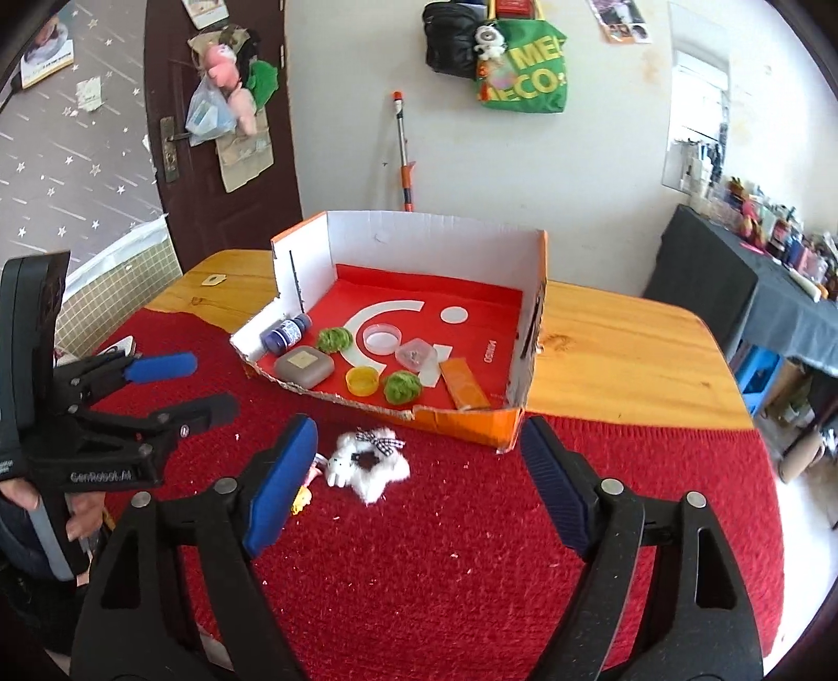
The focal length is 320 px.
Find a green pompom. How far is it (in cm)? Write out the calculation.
Position in the image: (403, 386)
Edges: (383, 393), (419, 381)
Span in the image = √((419 − 383)² + (393 − 381)²) = 38 px
True span ≈ 3.1 cm
Depth = focal length × true span / span in the image = 320 × 3.1 / 38 = 26.1 cm
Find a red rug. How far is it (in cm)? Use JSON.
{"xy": [452, 578], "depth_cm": 16.5}
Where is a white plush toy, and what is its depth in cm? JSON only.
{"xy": [344, 471], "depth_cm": 21.9}
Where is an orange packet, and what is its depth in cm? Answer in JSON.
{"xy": [466, 393], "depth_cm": 27.4}
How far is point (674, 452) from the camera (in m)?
0.221
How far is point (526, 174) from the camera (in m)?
1.114
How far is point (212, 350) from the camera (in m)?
0.345
